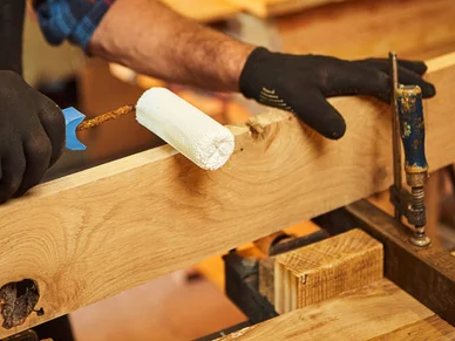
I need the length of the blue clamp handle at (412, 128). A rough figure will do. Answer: Roughly 9 cm.
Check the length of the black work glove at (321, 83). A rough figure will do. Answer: Roughly 22 cm at its longest.
